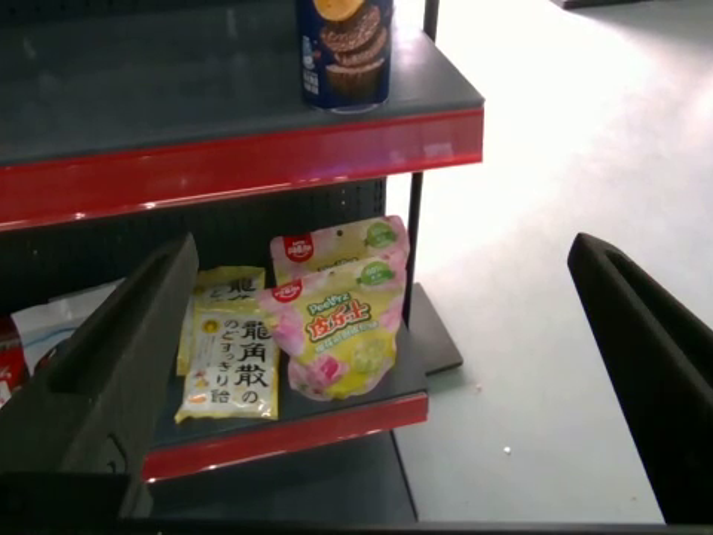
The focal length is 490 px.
<question>By how much does the camera's distance to the spot at column 184, row 467 exceed its distance to the blue can at pixel column 345, row 54?</question>
<answer>315 mm</answer>
<question>From the camera's point of view, is the spot at column 314, row 40 more than 100 mm away?</question>
<answer>Yes</answer>
<question>Find the depth of the spot at column 118, row 27.</question>
<answer>499 mm</answer>
<question>Which would the camera see as farther away: the spot at column 655, row 378 or the spot at column 465, row 360?</question>
<answer>The spot at column 465, row 360</answer>
<question>Tell me how far into the scene the spot at column 479, row 357 sits, measured from the camera.</question>
<answer>1406 mm</answer>
